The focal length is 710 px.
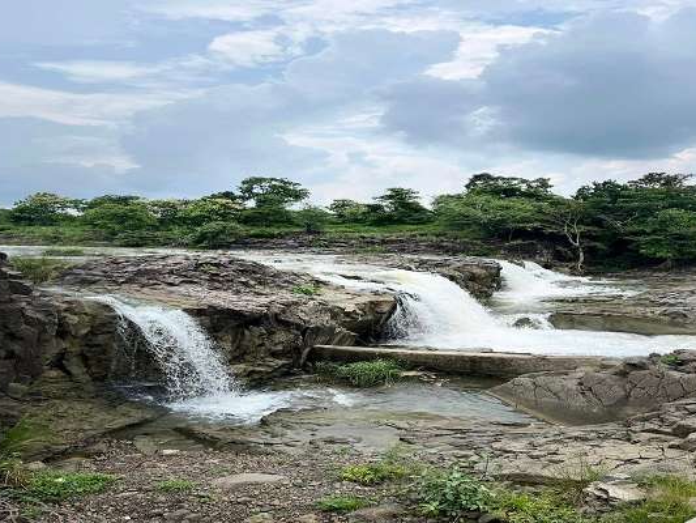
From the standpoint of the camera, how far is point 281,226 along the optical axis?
41.0m

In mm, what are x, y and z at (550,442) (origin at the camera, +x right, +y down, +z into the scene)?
(2199, 1965, 7605)

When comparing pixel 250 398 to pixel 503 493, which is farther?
pixel 250 398

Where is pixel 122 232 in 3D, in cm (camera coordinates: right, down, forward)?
(-1180, -154, 3742)

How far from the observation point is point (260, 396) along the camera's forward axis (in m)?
11.2

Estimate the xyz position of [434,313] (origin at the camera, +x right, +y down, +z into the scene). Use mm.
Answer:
(2064, 1234, 16842)

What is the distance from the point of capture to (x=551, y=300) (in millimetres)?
21537

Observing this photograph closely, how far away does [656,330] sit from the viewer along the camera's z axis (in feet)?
53.2

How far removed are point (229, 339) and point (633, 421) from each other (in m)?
6.69

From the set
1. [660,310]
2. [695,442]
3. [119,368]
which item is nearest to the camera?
[695,442]

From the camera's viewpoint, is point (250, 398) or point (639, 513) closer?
point (639, 513)

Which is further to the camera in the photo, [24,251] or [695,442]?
[24,251]

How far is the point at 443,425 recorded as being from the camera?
30.2 feet

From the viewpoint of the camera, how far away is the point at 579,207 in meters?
33.4

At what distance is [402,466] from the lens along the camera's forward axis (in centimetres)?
663

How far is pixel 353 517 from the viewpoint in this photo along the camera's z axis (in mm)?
5178

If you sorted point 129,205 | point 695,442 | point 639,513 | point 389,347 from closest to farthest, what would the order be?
point 639,513 → point 695,442 → point 389,347 → point 129,205

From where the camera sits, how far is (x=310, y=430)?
9070mm

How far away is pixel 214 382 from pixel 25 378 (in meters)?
3.25

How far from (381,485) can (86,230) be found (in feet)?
116

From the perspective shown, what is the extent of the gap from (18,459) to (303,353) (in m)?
7.03

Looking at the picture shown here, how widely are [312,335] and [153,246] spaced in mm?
23506

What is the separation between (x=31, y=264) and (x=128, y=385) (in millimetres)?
4887
